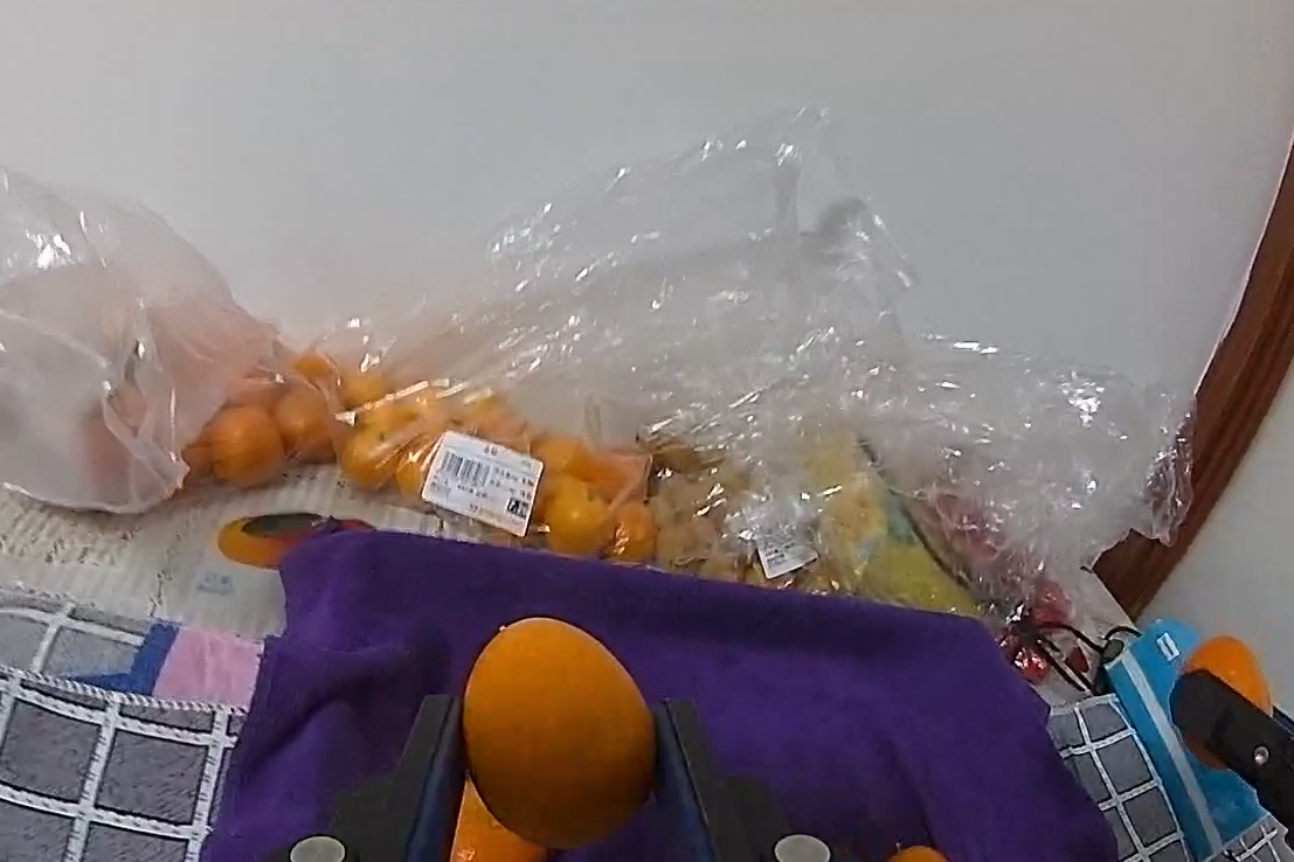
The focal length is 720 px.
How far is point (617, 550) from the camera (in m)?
0.351
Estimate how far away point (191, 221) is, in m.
0.335
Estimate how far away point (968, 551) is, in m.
0.372
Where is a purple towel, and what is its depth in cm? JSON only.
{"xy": [890, 728], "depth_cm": 31.3}
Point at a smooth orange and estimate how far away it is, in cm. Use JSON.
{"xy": [558, 723], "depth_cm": 10.5}
